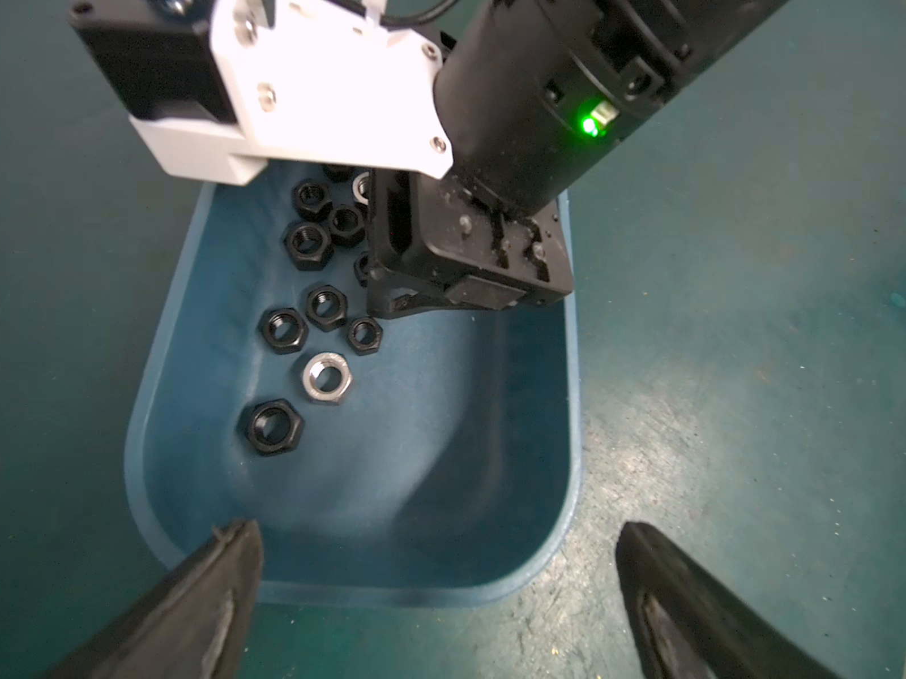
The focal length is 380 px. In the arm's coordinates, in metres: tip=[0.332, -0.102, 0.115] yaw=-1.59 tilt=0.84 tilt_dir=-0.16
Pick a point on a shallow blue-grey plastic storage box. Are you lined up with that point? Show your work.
Shallow blue-grey plastic storage box: pixel (417, 505)
Where the gripper would land if it went straight down: (409, 513)
Error right in the picture: about 0.004 m
Error up in the picture: about 0.004 m
Picture right, in the arm's axes = (cos(yaw), sin(yaw)) = (cos(-1.59), sin(-1.59)) = (-0.019, -1.000)
Picture up, in the arm's axes = (-sin(yaw), cos(yaw)) = (1.000, -0.019)
Move = error right * picture right + error up * picture up = 0.004 * (-0.019, -1.000) + 0.004 * (1.000, -0.019) = (0.004, -0.004) m
Goal = tip + move = (0.332, -0.102) + (0.004, -0.004) = (0.336, -0.106) m
Distance to move = sqrt(0.004^2 + (-0.004)^2) = 0.006 m
Lined up (within 0.02 m)? 0.006 < 0.02, so yes
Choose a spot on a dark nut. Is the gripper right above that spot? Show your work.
Dark nut: pixel (284, 329)
Where the gripper would land if it went straight down: (409, 513)
Error right in the picture: about -0.070 m
Error up in the picture: about 0.087 m
Picture right, in the arm's axes = (cos(yaw), sin(yaw)) = (cos(-1.59), sin(-1.59)) = (-0.019, -1.000)
Picture up, in the arm's axes = (-sin(yaw), cos(yaw)) = (1.000, -0.019)
Move = error right * picture right + error up * picture up = -0.070 * (-0.019, -1.000) + 0.087 * (1.000, -0.019) = (0.088, 0.068) m
Goal = tip + move = (0.332, -0.102) + (0.088, 0.068) = (0.420, -0.034) m
Distance to move = sqrt(0.088^2 + 0.068^2) = 0.111 m
Lined up (within 0.02 m)? 0.111 >= 0.02, so no
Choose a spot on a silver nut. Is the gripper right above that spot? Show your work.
Silver nut: pixel (322, 361)
Where the gripper would land if it went straight down: (409, 513)
Error right in the picture: about -0.047 m
Error up in the picture: about 0.069 m
Picture right, in the arm's axes = (cos(yaw), sin(yaw)) = (cos(-1.59), sin(-1.59)) = (-0.019, -1.000)
Picture up, in the arm's axes = (-sin(yaw), cos(yaw)) = (1.000, -0.019)
Move = error right * picture right + error up * picture up = -0.047 * (-0.019, -1.000) + 0.069 * (1.000, -0.019) = (0.070, 0.046) m
Goal = tip + move = (0.332, -0.102) + (0.070, 0.046) = (0.402, -0.056) m
Distance to move = sqrt(0.070^2 + 0.046^2) = 0.084 m
Lined up (within 0.02 m)? 0.084 >= 0.02, so no
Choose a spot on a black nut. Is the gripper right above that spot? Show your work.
Black nut: pixel (326, 303)
Where the gripper would land if it went straight down: (409, 513)
Error right in the picture: about -0.049 m
Error up in the picture: about 0.102 m
Picture right, in the arm's axes = (cos(yaw), sin(yaw)) = (cos(-1.59), sin(-1.59)) = (-0.019, -1.000)
Picture up, in the arm's axes = (-sin(yaw), cos(yaw)) = (1.000, -0.019)
Move = error right * picture right + error up * picture up = -0.049 * (-0.019, -1.000) + 0.102 * (1.000, -0.019) = (0.103, 0.047) m
Goal = tip + move = (0.332, -0.102) + (0.103, 0.047) = (0.435, -0.055) m
Distance to move = sqrt(0.103^2 + 0.047^2) = 0.113 m
Lined up (within 0.02 m)? 0.113 >= 0.02, so no
